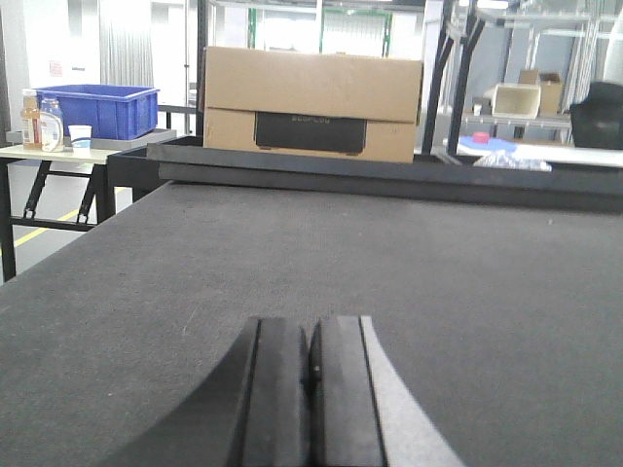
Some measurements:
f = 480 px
Input: What distance is the cup from the camera at?
Output: 155.6 centimetres
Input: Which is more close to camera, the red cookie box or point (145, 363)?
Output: Can't see any red cookie box
